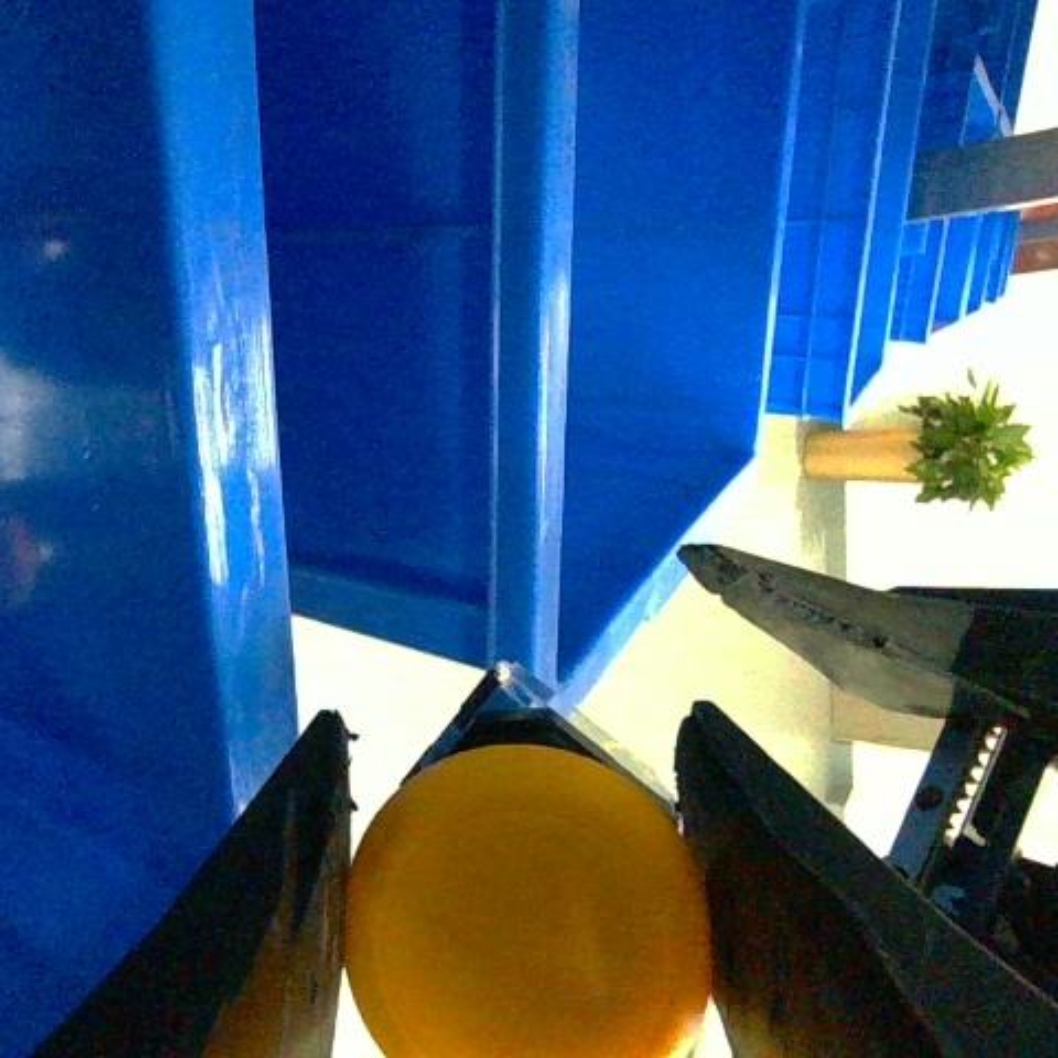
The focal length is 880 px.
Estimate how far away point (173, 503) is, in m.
0.142
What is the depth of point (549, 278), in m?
0.211
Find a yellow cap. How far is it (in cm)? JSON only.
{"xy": [523, 926], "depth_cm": 8.1}
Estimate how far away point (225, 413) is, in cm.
13.7
